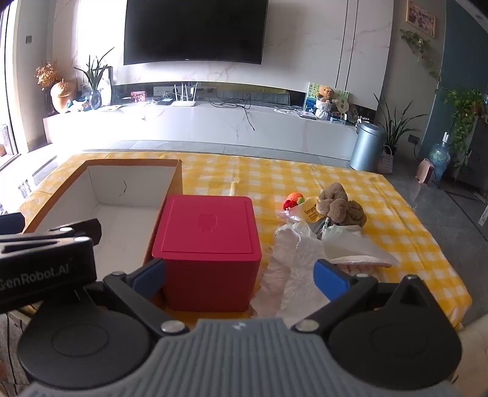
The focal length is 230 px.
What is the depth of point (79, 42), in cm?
137.5
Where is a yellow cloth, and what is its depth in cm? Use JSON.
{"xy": [267, 181], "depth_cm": 59.7}
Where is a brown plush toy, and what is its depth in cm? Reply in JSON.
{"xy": [332, 204], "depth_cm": 40.1}
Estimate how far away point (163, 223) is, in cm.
26.6
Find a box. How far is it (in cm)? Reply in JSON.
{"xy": [207, 240], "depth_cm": 25.1}
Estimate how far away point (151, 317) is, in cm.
6.3
